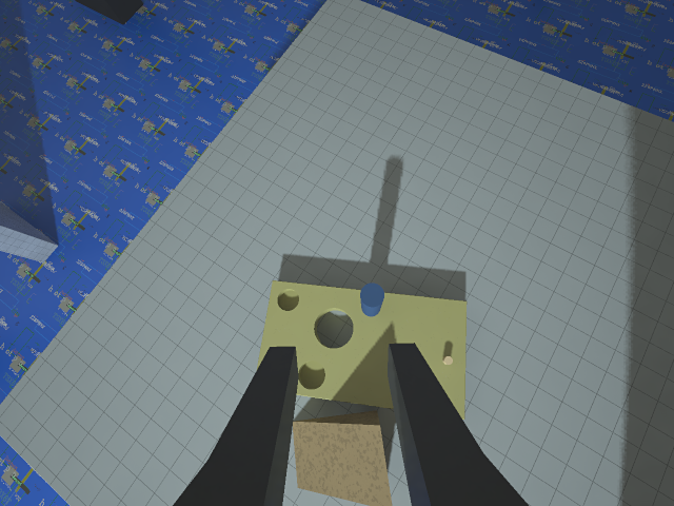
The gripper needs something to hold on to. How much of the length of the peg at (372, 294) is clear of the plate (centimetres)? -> 6.9 centimetres
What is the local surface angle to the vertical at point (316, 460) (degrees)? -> 50°
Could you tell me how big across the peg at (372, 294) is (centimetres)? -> 1.8 centimetres
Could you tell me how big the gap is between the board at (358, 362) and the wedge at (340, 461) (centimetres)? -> 0.5 centimetres
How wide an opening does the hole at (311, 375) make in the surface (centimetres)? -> 2.5 centimetres
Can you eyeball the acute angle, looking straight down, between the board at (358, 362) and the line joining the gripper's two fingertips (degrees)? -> 9°
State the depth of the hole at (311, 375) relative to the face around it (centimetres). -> 1.0 centimetres
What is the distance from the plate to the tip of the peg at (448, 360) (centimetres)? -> 0.8 centimetres
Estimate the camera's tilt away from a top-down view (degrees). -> 17°
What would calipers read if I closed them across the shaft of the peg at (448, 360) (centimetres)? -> 0.7 centimetres
